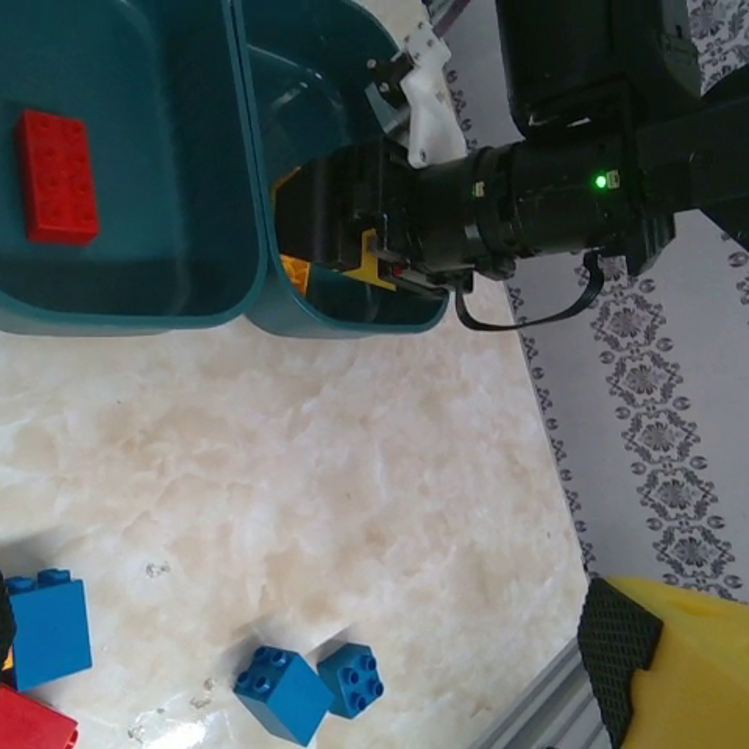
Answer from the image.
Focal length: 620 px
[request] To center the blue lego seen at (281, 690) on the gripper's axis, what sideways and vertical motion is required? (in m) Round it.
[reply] left by 0.01 m, then down by 0.22 m
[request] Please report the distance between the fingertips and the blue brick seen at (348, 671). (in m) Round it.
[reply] 0.31 m
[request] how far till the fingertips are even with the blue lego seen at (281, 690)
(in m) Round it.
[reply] 0.15 m
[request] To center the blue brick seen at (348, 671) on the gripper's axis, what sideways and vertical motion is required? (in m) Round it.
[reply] right by 0.03 m, then down by 0.25 m
